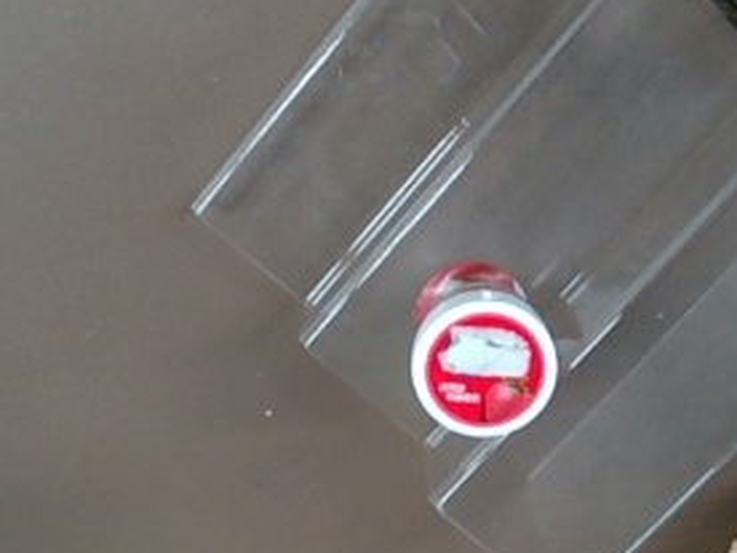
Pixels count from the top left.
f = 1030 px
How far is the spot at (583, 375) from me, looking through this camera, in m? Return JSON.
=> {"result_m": 0.51}
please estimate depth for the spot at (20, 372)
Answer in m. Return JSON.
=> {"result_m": 0.57}
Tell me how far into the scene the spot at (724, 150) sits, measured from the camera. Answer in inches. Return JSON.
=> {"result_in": 20}
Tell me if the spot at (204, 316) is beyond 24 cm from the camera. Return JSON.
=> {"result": true}
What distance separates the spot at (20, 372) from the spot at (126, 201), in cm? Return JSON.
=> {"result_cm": 12}
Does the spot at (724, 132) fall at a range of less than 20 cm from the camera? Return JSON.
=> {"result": false}
